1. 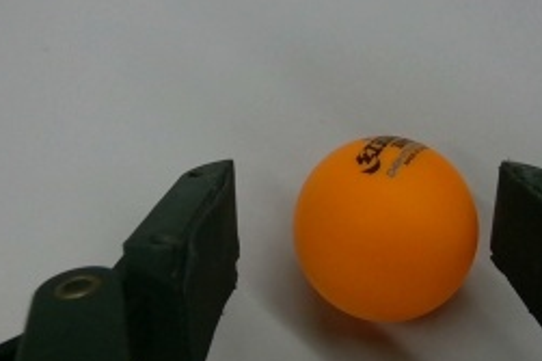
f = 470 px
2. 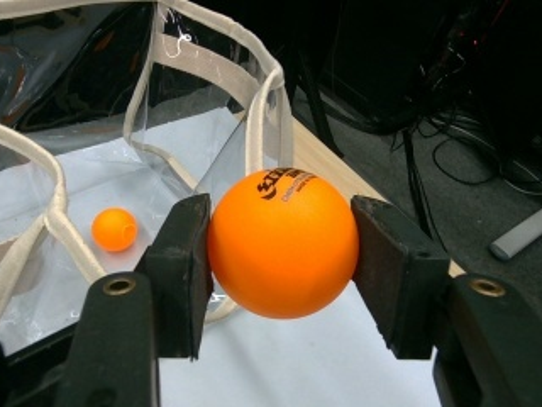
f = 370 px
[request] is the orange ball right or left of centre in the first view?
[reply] right
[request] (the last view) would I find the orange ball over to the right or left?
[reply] left
